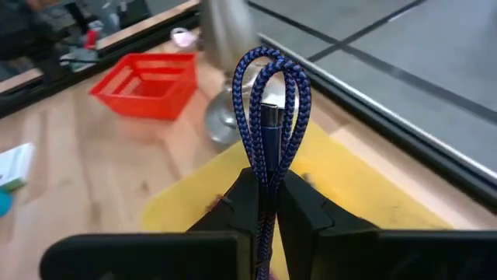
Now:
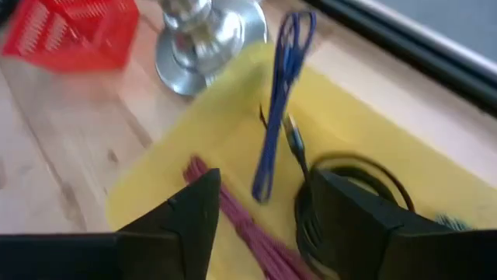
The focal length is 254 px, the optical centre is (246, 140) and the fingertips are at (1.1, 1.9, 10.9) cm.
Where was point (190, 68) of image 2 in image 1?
[232, 126]
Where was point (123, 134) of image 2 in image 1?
[159, 170]
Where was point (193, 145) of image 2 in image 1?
[217, 185]
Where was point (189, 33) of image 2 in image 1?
[239, 100]
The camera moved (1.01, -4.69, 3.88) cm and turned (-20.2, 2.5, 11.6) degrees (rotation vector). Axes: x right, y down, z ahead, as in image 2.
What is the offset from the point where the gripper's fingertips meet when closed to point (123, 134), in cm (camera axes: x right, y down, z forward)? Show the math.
In image 1: (159, 170)
Lens distortion: small
Without the rotation = (159, 170) rotated by (20.2, -2.5, -11.6) degrees = (144, 98)
Shift in y = 98 - 134 = -36 px
Pixels from centre = 98 - 140 = -42 px
Depth = (focal length · move down - pixels from centre · move ahead) / shift = (254 · (-4.69) - (-42) · 3.88) / (-36) = (-1191.26 - (-162.96)) / (-36) = -1028.3 / (-36) = 28.6 cm
Right of the camera ≈ -14.0 cm
Down from the camera ≈ -0.7 cm
From the fingertips = (right, down, depth) - fingertips = (-14.0, -0.7, 28.6) - (1.1, 1.9, 10.9) = (-15.1, -2.6, 17.7) cm
Between the fingers? no
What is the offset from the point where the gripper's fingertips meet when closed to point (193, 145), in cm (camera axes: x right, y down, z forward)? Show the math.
In image 1: (217, 185)
Lens distortion: small
Without the rotation = (217, 185) rotated by (20.2, -2.5, -11.6) degrees = (206, 101)
Shift in y = 101 - 145 = -44 px
Pixels from centre = 101 - 140 = -39 px
Depth = (focal length · move down - pixels from centre · move ahead) / shift = (254 · (-4.69) - (-39) · 3.88) / (-44) = (-1191.26 - (-151.32)) / (-44) = -1039.94 / (-44) = 23.6 cm
Right of the camera = (x - centre x) · depth / focal length = (193 - 246) · 23.6 / 254 = -4.9 cm
Down from the camera = (y - centre y) · depth / focal length = (145 - 140) · 23.6 / 254 = 0.5 cm
From the fingertips = (right, down, depth) - fingertips = (-4.9, 0.5, 23.6) - (1.1, 1.9, 10.9) = (-6.0, -1.4, 12.7) cm
Between the fingers? no
